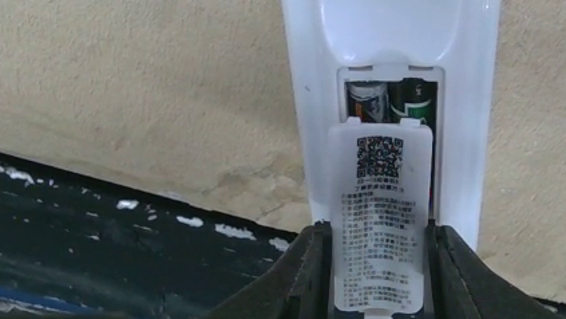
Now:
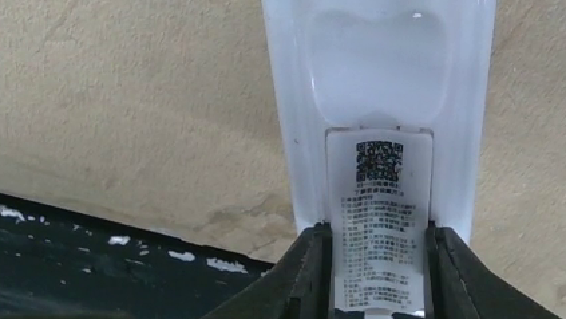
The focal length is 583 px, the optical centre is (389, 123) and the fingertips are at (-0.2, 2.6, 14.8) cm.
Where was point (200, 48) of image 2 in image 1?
out of view
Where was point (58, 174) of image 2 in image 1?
[67, 134]
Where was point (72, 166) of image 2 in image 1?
[82, 125]
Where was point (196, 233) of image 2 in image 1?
[204, 197]
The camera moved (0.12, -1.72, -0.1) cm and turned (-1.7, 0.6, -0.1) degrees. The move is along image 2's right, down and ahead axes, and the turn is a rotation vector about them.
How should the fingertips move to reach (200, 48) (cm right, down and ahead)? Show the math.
In image 1: out of view, so can't triangulate
Estimated depth ≈ 14.4 cm
Right of the camera = (x − centre x) × depth ÷ focal length = (200 − 389) × 14.4 ÷ 583 = -4.7 cm
Down from the camera = (y − centre y) × depth ÷ focal length = (48 − 123) × 14.4 ÷ 583 = -1.9 cm
From the fingertips = (right, down, depth) − fingertips = (-4.7, -1.9, 14.4) − (-0.2, 2.6, 14.8) = (-4.5, -4.5, -0.4) cm
Is that point where the fingertips would close? no
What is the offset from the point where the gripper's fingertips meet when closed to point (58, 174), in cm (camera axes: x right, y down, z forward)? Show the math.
In image 1: (67, 134)
Lens distortion: small
Corrected for the turn = (67, 134) rotated by (1.7, -0.6, 0.1) degrees = (59, 116)
Shift in y = 116 − 174 = -58 px
Pixels from centre = 116 − 123 = -7 px
Depth = (focal length × move down − pixels from centre × move ahead) ÷ shift = (583 × (-1.72) − (-7) × (-0.1)) ÷ (-58) = (-1002.76 − 0.7) ÷ (-58) = -1003.46 ÷ (-58) = 17.3 cm
Right of the camera = (x − centre x) × depth ÷ focal length = (58 − 389) × 17.3 ÷ 583 = -9.8 cm
Down from the camera = (y − centre y) × depth ÷ focal length = (174 − 123) × 17.3 ÷ 583 = 1.5 cm
From the fingertips = (right, down, depth) − fingertips = (-9.8, 1.5, 17.3) − (-0.2, 2.6, 14.8) = (-9.6, -1.1, 2.5) cm
Is that point where the fingertips would close? no
